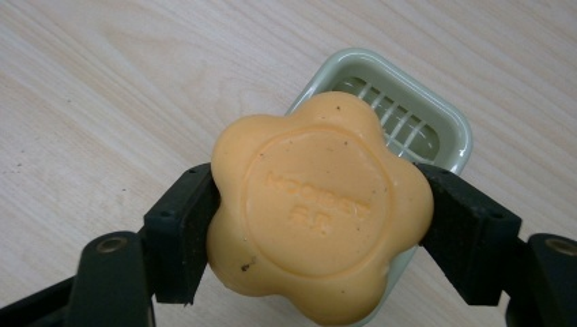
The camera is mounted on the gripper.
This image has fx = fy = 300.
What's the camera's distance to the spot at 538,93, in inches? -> around 7.3 in
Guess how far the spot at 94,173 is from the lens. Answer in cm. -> around 16.3 cm
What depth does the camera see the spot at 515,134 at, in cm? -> around 18.0 cm
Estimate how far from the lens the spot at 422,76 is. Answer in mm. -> around 181 mm
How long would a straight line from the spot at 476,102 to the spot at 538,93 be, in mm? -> around 41 mm
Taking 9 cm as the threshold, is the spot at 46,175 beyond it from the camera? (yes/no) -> yes
